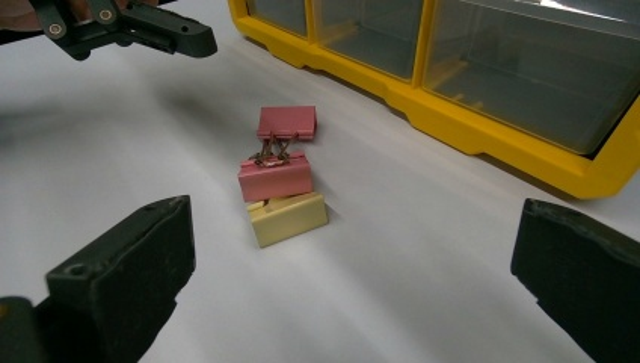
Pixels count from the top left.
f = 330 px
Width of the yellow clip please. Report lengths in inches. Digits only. 0.8
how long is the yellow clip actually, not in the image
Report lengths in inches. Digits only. 1.7
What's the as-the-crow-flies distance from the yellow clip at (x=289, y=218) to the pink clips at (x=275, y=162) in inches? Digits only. 1.4
